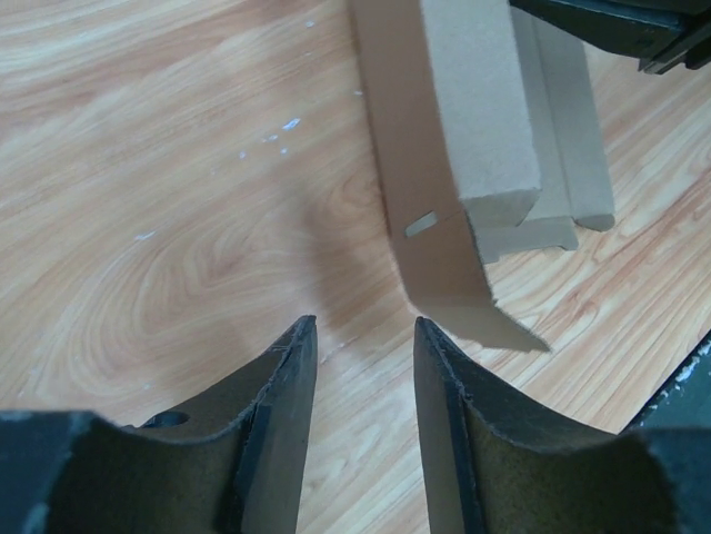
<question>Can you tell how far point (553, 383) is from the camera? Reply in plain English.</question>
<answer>From the lens, point (553, 383) is about 22.8 cm away.</answer>
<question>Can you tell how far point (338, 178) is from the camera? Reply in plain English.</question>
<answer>From the lens, point (338, 178) is about 21.7 cm away.</answer>
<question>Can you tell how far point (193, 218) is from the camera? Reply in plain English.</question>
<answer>From the lens, point (193, 218) is about 19.6 cm away.</answer>
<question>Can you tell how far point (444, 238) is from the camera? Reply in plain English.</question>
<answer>From the lens, point (444, 238) is about 14.7 cm away.</answer>
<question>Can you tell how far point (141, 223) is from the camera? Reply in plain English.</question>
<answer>From the lens, point (141, 223) is about 19.0 cm away.</answer>
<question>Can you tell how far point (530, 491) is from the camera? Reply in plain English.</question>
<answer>From the lens, point (530, 491) is about 4.8 cm away.</answer>
